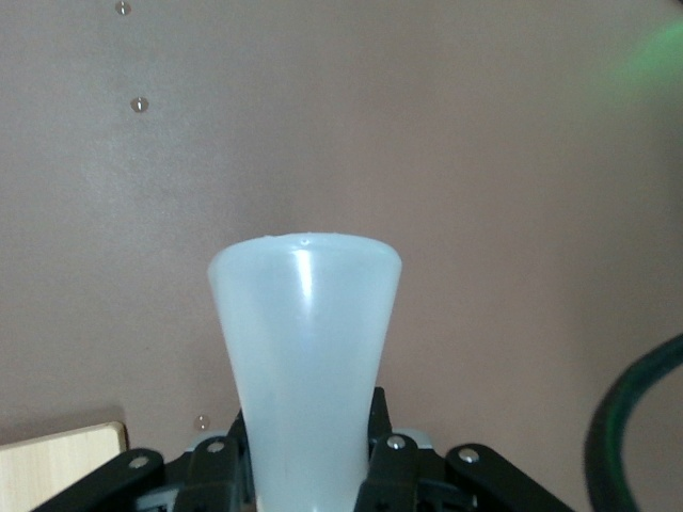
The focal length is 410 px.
I want the one farther from the camera, the spot at pixel 110,333 or the spot at pixel 270,56. The spot at pixel 270,56.
I want the one farther from the camera, the spot at pixel 394,226 or the spot at pixel 570,154. The spot at pixel 570,154.
I want the one farther from the camera, the spot at pixel 250,122 or the spot at pixel 79,408. The spot at pixel 250,122.
